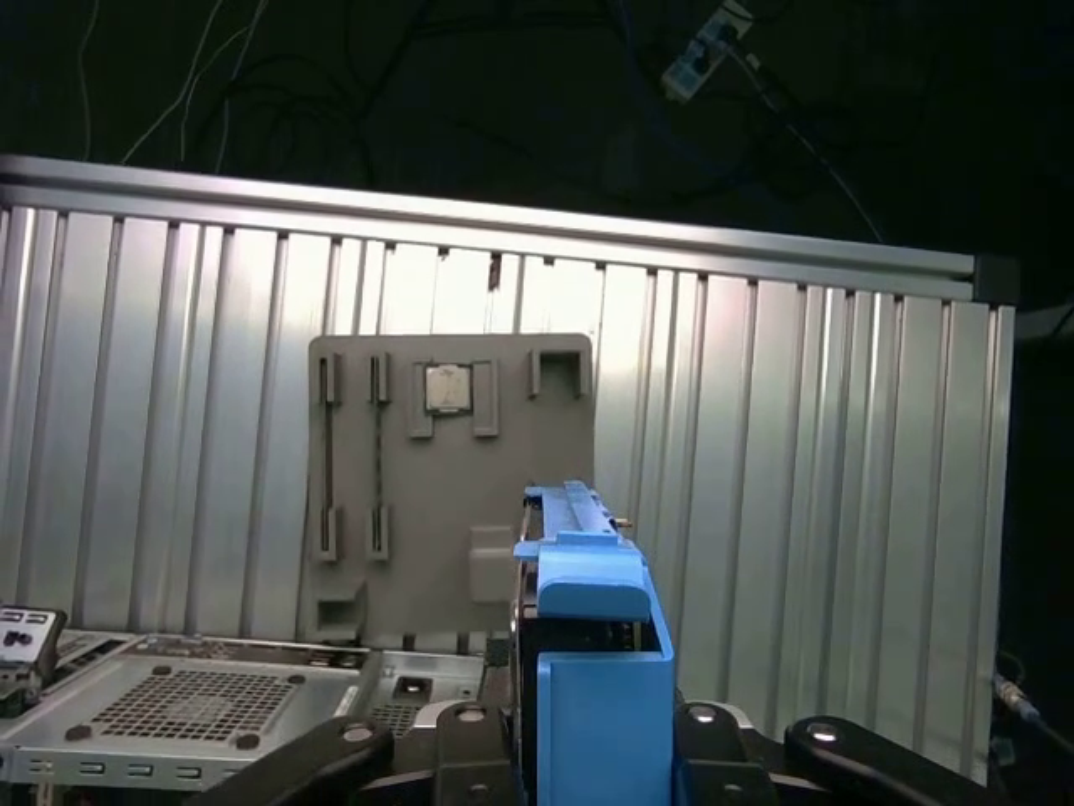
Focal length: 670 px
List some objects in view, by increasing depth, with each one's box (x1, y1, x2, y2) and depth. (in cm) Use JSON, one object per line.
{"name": "silver metal computer case", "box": [0, 636, 483, 791], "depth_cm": 35.2}
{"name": "gray plastic tray", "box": [299, 336, 594, 640], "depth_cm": 48.6}
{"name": "white power strip", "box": [661, 0, 753, 104], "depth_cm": 137.2}

